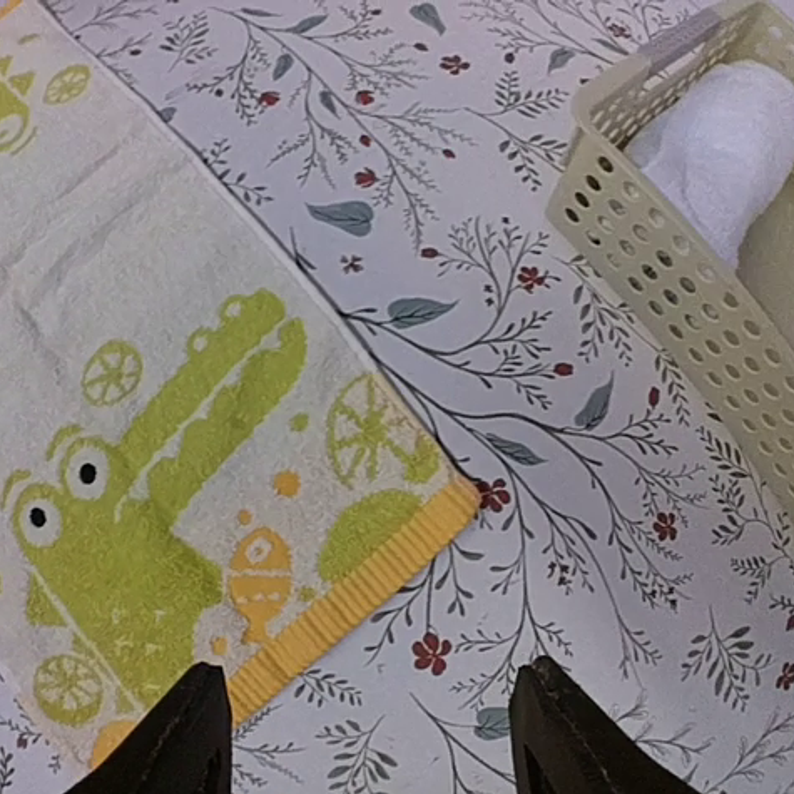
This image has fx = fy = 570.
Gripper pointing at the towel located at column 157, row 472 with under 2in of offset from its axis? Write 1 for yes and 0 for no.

0

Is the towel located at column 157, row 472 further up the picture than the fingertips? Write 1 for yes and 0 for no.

1.

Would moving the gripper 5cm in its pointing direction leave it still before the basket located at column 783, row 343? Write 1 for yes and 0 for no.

1

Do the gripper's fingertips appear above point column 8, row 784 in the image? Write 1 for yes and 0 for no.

1.

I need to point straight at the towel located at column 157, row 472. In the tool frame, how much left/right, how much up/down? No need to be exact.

Shift 0.09m to the left and 0.05m down.

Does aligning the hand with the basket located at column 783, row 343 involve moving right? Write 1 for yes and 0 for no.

1

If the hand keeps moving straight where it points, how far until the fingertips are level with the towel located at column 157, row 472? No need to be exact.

0.14m or so.

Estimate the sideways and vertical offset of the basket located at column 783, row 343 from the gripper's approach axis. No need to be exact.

It's 0.16m to the right and 0.03m up.

